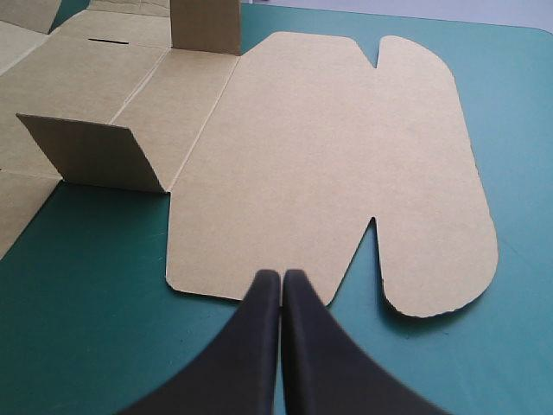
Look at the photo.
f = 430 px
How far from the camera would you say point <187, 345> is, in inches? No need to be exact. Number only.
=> 11
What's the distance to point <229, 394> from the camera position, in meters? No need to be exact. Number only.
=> 0.06
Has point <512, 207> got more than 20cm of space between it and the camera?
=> yes
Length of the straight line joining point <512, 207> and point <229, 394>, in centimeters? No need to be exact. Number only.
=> 39
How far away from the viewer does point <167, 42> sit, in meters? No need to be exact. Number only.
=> 0.58
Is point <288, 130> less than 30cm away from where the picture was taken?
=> no
